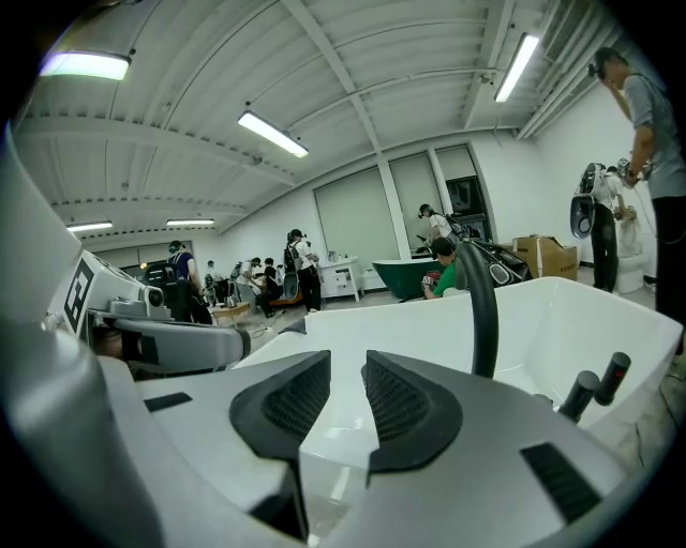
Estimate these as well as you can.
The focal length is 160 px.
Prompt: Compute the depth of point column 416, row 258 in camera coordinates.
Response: That's 3.19 m.

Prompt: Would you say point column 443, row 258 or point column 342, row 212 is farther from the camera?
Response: My answer is point column 342, row 212.

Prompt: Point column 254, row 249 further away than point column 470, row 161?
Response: Yes

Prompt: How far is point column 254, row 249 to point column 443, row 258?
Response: Straight line: 4.84 m.

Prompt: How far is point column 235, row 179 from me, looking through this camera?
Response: Approximately 2.73 m.

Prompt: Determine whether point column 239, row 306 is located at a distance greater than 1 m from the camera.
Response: Yes

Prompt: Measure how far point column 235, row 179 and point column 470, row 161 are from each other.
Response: It comes to 4.82 m.

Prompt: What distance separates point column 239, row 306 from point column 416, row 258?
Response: My estimate is 3.57 m.

